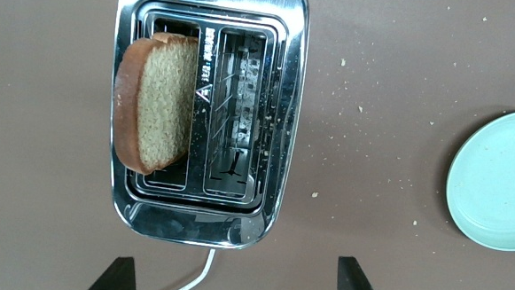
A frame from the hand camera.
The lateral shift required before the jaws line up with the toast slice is 6cm left.
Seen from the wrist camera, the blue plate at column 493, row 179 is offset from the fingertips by 33cm right.
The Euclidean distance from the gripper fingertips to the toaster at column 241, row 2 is 18cm.
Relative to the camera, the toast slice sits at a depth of 24cm.
